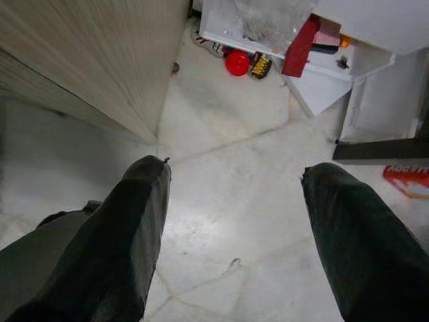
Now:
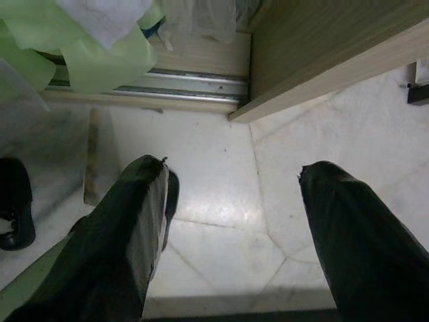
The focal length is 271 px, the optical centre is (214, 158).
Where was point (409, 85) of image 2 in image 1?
[337, 141]
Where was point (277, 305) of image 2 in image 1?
out of view
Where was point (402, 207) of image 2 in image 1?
[310, 267]
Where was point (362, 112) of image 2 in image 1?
[284, 159]
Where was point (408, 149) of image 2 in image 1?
hidden
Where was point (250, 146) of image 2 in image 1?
hidden
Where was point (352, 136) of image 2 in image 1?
[268, 182]
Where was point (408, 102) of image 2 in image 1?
[333, 158]
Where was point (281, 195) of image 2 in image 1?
[178, 228]
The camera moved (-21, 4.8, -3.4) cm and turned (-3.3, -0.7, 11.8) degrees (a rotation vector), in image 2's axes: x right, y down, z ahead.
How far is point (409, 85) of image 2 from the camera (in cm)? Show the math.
Match in image 1: (337, 141)
Lens distortion: small
Without the rotation = (337, 141) rotated by (3.3, 0.7, -11.8) degrees = (334, 100)
Parallax in x = 334 - 409 = -75 px
Pixels from centre = 334 - 214 = 120 px
Depth = (focal length · move right - pixels from centre · move ahead) / parallax = (271 · (-21) - 120 · (-3.4)) / (-75) = (-5691 - (-408)) / (-75) = -5283 / (-75) = 70.4 cm
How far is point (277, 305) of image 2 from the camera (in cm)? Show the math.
Match in image 1: out of view, so can't triangulate
Depth by eye ≈ 68.3 cm
